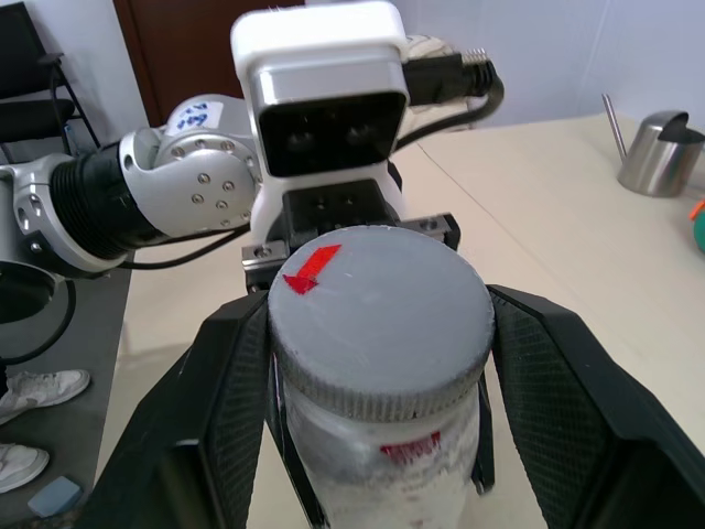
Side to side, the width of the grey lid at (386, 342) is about 0.05 metres.
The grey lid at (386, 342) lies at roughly 0.09 metres from the camera.
